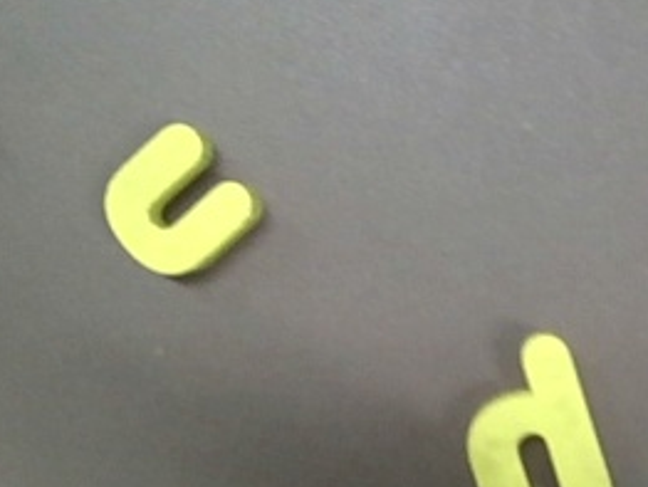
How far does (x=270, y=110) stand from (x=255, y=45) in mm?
13

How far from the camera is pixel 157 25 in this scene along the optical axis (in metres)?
0.190

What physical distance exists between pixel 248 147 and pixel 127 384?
0.051 meters

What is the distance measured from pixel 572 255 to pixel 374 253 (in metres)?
0.038

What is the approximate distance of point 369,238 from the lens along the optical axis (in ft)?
0.602

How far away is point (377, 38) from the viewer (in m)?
0.183

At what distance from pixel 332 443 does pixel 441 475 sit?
2.2 centimetres

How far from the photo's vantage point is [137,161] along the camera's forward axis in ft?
0.599

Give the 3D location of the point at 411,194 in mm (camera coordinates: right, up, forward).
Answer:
(17, 9, 182)

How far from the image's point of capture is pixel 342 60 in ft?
0.603

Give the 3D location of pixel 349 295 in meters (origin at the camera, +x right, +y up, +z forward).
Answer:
(0.005, -0.010, 0.184)

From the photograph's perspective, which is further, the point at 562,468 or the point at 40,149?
the point at 40,149

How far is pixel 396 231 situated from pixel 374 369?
0.088ft

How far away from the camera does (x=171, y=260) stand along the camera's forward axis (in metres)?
0.181

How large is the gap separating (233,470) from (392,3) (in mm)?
94

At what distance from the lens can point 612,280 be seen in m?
0.175

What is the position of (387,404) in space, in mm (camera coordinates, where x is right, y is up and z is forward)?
(12, -31, 183)

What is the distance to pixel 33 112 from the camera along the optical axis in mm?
195

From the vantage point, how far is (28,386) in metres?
0.196
